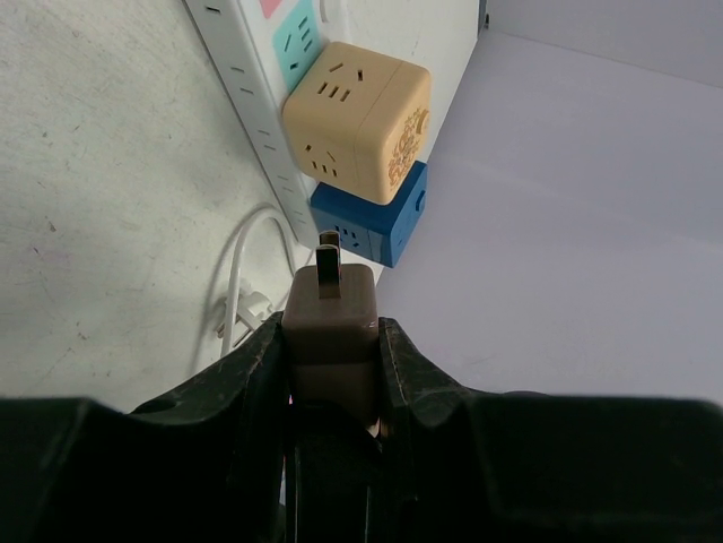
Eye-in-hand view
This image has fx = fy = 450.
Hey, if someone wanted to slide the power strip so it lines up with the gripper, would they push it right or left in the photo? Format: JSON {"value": "right"}
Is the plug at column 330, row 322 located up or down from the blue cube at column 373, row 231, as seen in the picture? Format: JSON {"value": "down"}
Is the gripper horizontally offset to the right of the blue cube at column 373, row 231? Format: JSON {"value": false}
